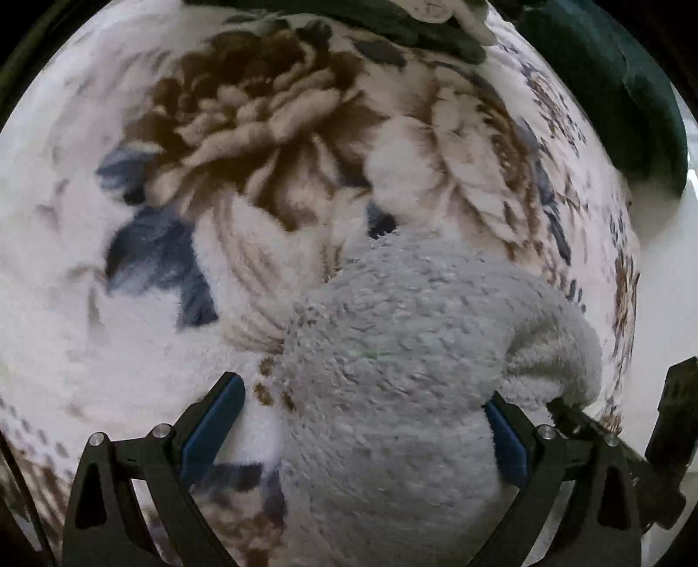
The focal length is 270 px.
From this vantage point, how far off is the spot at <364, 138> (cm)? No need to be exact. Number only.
13
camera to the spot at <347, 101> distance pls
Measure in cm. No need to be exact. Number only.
13
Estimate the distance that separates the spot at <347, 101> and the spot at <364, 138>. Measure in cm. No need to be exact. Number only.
3
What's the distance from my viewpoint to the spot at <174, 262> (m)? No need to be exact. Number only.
0.10
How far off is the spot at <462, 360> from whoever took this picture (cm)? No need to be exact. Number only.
8
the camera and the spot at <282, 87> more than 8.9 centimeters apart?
Yes.
